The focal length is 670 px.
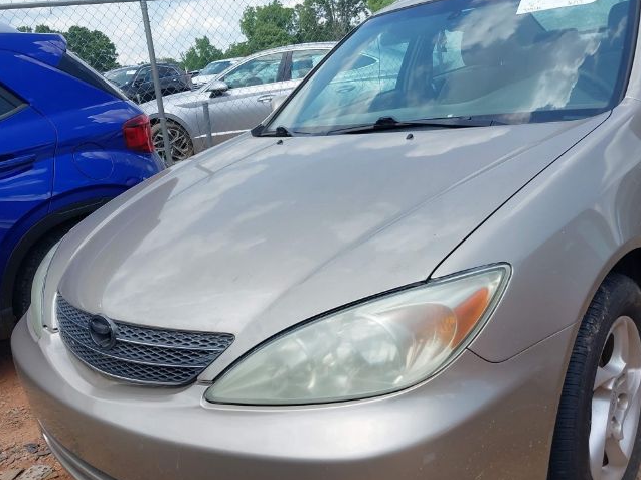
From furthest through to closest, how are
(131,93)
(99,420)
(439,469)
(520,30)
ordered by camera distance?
(131,93) → (520,30) → (99,420) → (439,469)

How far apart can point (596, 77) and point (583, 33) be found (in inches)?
9.8

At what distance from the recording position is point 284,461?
132 cm

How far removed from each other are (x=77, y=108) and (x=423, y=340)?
8.54 feet

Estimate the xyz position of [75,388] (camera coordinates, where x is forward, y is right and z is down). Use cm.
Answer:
(170, -63, 38)

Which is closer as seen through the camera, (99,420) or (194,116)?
(99,420)

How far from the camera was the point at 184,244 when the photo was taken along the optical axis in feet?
6.25

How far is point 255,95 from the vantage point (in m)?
8.46

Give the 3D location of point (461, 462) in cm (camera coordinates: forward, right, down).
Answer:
(136, 29, 46)

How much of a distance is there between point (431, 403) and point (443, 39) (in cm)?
182

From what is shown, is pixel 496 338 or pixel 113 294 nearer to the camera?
pixel 496 338

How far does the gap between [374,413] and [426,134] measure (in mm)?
1160

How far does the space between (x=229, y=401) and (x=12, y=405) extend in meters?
1.97

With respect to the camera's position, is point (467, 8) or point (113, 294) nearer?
point (113, 294)

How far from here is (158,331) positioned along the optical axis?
1.61m

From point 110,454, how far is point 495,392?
915 millimetres

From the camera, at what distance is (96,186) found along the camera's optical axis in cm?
335

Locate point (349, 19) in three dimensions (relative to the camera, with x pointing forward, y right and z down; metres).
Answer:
(10.01, 0.43, -3.28)

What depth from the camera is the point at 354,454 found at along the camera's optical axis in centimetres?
129

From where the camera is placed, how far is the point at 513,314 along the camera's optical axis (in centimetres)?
144

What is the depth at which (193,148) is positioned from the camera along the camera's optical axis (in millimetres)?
8404

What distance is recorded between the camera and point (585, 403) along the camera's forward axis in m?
1.60

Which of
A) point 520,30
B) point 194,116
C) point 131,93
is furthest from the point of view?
point 131,93
